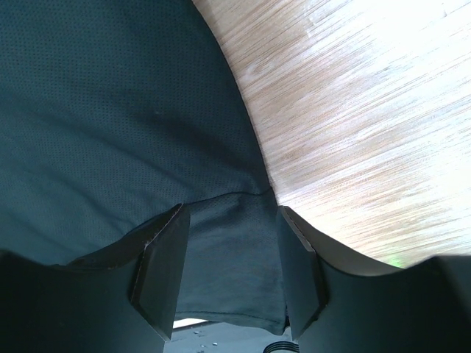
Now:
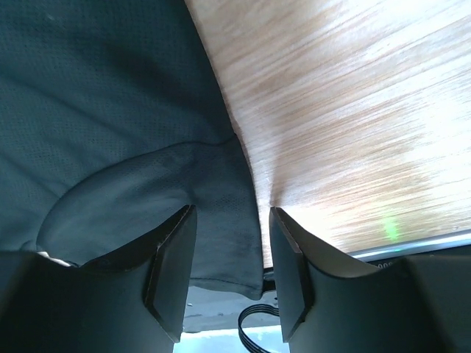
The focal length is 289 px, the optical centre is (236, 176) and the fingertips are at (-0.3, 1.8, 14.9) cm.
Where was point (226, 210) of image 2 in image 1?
[259, 248]
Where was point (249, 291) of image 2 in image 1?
[273, 326]
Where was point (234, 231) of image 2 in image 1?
[263, 267]
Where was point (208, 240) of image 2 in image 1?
[239, 276]
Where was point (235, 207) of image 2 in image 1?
[267, 245]
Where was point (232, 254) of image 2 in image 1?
[260, 289]
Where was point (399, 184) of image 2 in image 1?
[394, 227]
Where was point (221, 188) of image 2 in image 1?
[258, 229]
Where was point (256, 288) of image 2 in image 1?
[279, 323]
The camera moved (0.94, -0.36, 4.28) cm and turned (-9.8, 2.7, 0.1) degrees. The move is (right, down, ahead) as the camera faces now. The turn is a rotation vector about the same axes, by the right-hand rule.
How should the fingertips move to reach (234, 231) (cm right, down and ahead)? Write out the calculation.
In image 1: (263, 267)
Lens distortion: small
Corrected for the turn = (263, 267) rotated by (9.8, -2.7, -0.1) degrees = (249, 215)
Disparity in y = 215 − 231 = -16 px
Pixels from centre = 215 − 176 = 39 px
Depth = (focal length × move down − pixels from centre × move ahead) / disparity = (289 × (-0.36) − 39 × 4.28) / (-16) = (-104.04 − 166.92) / (-16) = -270.96 / (-16) = 16.9 cm
Right of the camera = (x − centre x) × depth / focal length = (234 − 236) × 16.9 / 289 = -0.1 cm
Down from the camera = (y − centre y) × depth / focal length = (231 − 176) × 16.9 / 289 = 3.2 cm
From the fingertips = (right, down, depth) − fingertips = (-0.1, 3.2, 16.9) − (-0.3, 1.8, 14.9) = (0.2, 1.4, 2.0) cm
Would closing now pinch that exact spot? no
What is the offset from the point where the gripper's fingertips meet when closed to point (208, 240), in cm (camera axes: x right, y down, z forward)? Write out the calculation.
In image 1: (239, 276)
Lens distortion: small
Corrected for the turn = (239, 276) rotated by (9.8, -2.7, -0.1) degrees = (226, 223)
Disparity in x = 226 − 208 = 18 px
Pixels from centre = 226 − 236 = -10 px
Depth = (focal length × move right − pixels from centre × move ahead) / disparity = (289 × 0.94 − (-10) × 4.28) / 18 = (271.66 − (-42.8)) / 18 = 314.46 / 18 = 17.5 cm
Right of the camera = (x − centre x) × depth / focal length = (208 − 236) × 17.5 / 289 = -1.7 cm
Down from the camera = (y − centre y) × depth / focal length = (240 − 176) × 17.5 / 289 = 3.9 cm
From the fingertips = (right, down, depth) − fingertips = (-1.7, 3.9, 17.5) − (-0.3, 1.8, 14.9) = (-1.4, 2.1, 2.6) cm
Would closing now pinch that exact spot? no
